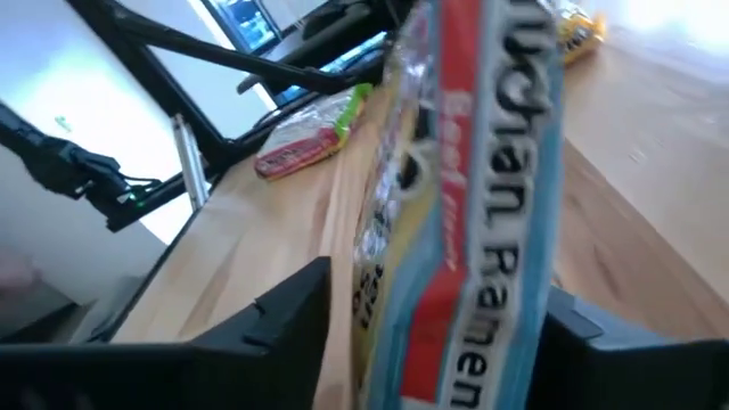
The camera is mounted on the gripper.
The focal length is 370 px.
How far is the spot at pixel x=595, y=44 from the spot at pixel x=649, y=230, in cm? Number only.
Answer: 18.3
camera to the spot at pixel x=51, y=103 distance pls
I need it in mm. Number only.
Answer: 2291
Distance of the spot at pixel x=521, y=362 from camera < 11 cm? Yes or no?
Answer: yes
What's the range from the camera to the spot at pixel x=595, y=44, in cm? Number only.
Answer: 26.8
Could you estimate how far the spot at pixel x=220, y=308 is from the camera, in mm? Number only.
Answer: 275
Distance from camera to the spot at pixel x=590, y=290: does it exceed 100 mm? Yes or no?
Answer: yes
